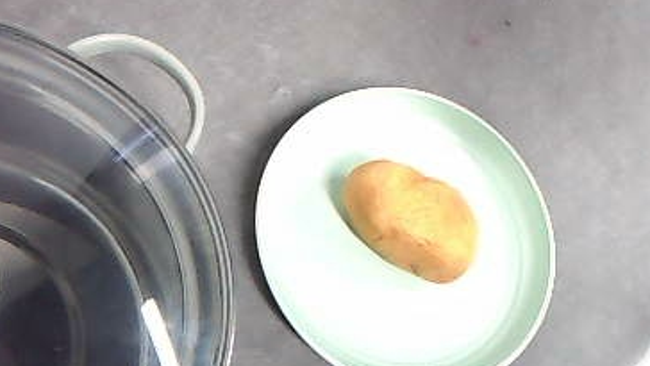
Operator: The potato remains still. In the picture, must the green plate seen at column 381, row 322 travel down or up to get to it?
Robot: up
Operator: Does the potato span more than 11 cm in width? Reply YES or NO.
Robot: NO
